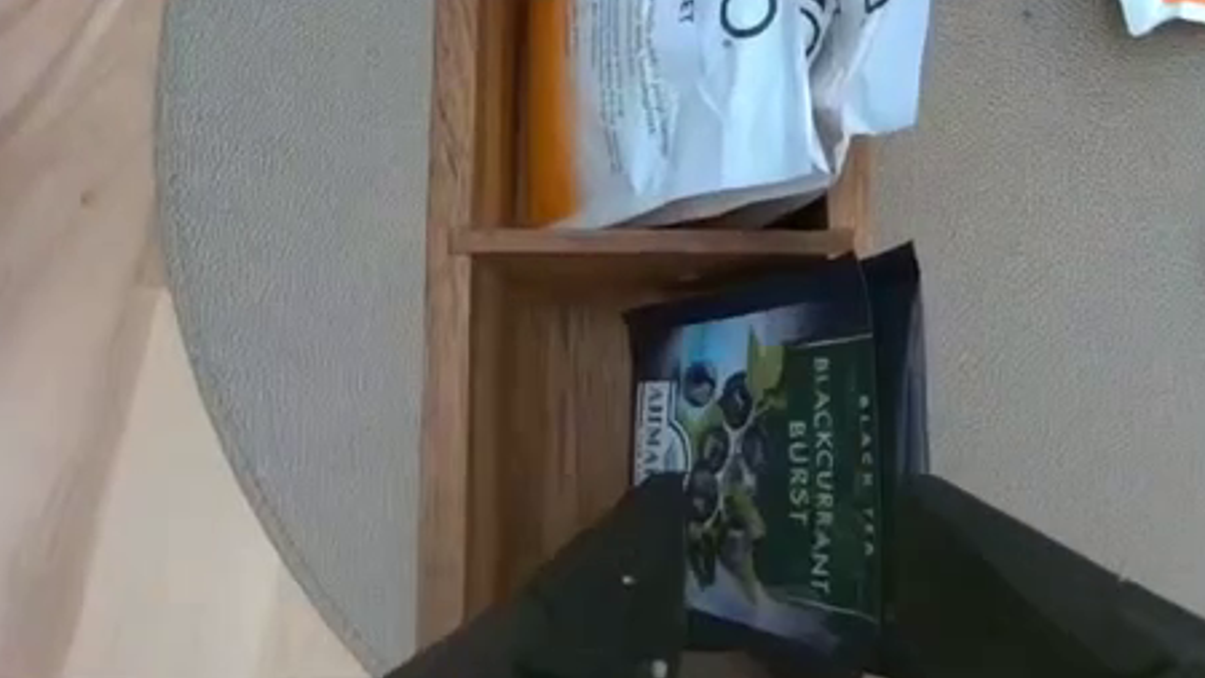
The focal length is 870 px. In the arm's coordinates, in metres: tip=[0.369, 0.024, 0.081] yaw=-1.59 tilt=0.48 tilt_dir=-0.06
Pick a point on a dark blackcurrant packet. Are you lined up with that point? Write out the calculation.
Dark blackcurrant packet: pixel (783, 464)
Where the gripper would land: (778, 499)
Gap right in the image ≈ 0.001 m
Gap up in the image ≈ 0.005 m
Image right, in the arm's axes = (cos(yaw), sin(yaw)) = (cos(-1.59), sin(-1.59)) = (-0.019, -1.000)
Image up, in the arm's axes = (-sin(yaw), cos(yaw)) = (1.000, -0.019)
Move = gap right × image right + gap up × image up = 0.001 × (-0.019, -1.000) + 0.005 × (1.000, -0.019) = (0.005, -0.001) m
Goal = tip + move = (0.369, 0.024) + (0.005, -0.001) = (0.374, 0.023) m
Length of the move = √(0.005² + (-0.001)²) = 0.005 m
Lined up (within 0.02 m)? 0.005 < 0.02, so yes
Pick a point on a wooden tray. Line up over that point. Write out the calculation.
Wooden tray: pixel (451, 333)
Where the gripper would land: (778, 499)
Gap right in the image ≈ -0.056 m
Gap up in the image ≈ 0.028 m
Image right, in the arm's axes = (cos(yaw), sin(yaw)) = (cos(-1.59), sin(-1.59)) = (-0.019, -1.000)
Image up, in the arm's axes = (-sin(yaw), cos(yaw)) = (1.000, -0.019)
Move = gap right × image right + gap up × image up = -0.056 × (-0.019, -1.000) + 0.028 × (1.000, -0.019) = (0.029, 0.055) m
Goal = tip + move = (0.369, 0.024) + (0.029, 0.055) = (0.398, 0.079) m
Length of the move = √(0.029² + 0.055²) = 0.062 m
Already lined up (within 0.02 m)? 0.062 ≥ 0.02, so no
